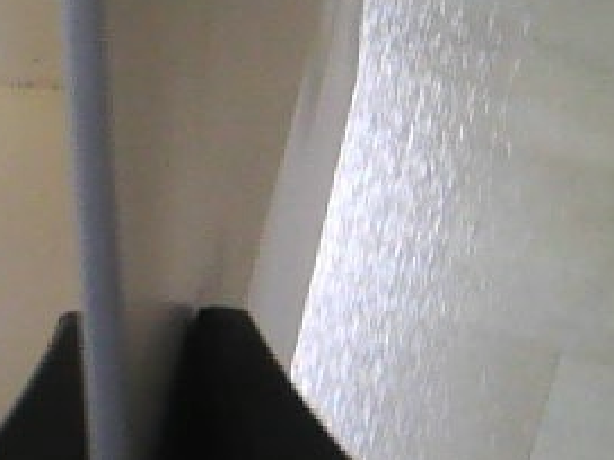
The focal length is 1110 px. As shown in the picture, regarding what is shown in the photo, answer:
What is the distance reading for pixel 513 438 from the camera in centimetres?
81.1

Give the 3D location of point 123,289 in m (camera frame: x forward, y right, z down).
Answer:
(0.088, -0.014, 0.005)

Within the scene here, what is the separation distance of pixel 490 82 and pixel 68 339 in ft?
2.23

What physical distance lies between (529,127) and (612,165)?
0.06m

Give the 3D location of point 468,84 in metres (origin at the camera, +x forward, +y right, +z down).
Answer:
(0.762, 0.107, -0.098)

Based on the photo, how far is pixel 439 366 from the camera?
31.43 inches

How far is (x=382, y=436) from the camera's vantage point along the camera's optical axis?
807 millimetres

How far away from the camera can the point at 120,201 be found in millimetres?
81

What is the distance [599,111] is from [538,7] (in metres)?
0.08

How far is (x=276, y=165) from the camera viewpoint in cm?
16.0

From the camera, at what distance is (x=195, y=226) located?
0.11 meters

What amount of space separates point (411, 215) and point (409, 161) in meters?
0.04

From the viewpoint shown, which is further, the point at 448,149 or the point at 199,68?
the point at 448,149

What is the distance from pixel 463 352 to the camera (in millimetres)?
798

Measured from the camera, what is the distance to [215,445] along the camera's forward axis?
0.09m

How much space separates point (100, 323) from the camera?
0.09m

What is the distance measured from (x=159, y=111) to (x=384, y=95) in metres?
0.68

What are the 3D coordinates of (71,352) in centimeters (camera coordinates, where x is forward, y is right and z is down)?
(10.3, -2.2, 1.2)
